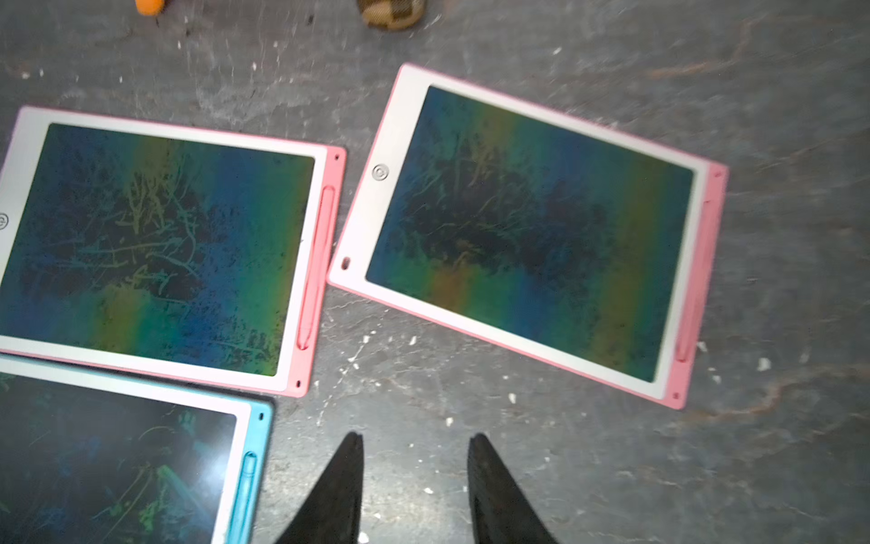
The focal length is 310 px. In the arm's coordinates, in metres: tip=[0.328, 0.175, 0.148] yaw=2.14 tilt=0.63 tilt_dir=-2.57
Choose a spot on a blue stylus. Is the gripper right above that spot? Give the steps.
Blue stylus: pixel (248, 490)
Where the gripper would land: (424, 377)
Offset right in the picture ≈ -0.126 m
Offset up in the picture ≈ -0.074 m
Picture right, in the arm's axes = (cos(yaw), sin(yaw)) = (cos(2.14), sin(2.14)) = (-0.539, 0.842)
Picture up, in the arm's axes = (-sin(yaw), cos(yaw)) = (-0.842, -0.539)
Move = offset right × picture right + offset up × picture up = -0.126 × (-0.539, 0.842) + (-0.074) × (-0.842, -0.539) = (0.130, -0.066) m
New position = tip + move = (0.328, 0.175) + (0.130, -0.066) = (0.458, 0.109) m
Distance to move = √(0.130² + (-0.066)²) = 0.146 m
Lined up (within 0.02 m)? 0.146 ≥ 0.02, so no
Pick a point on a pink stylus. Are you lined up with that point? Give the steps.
Pink stylus: pixel (316, 264)
Where the gripper would land: (424, 377)
Offset right in the picture ≈ -0.086 m
Offset up in the picture ≈ 0.080 m
Picture right, in the arm's axes = (cos(yaw), sin(yaw)) = (cos(2.14), sin(2.14)) = (-0.539, 0.842)
Picture up, in the arm's axes = (-sin(yaw), cos(yaw)) = (-0.842, -0.539)
Move = offset right × picture right + offset up × picture up = -0.086 × (-0.539, 0.842) + 0.080 × (-0.842, -0.539) = (-0.021, -0.116) m
New position = tip + move = (0.328, 0.175) + (-0.021, -0.116) = (0.307, 0.059) m
Distance to move = √((-0.021)² + (-0.116)²) = 0.118 m
Lined up (within 0.02 m)? 0.118 ≥ 0.02, so no
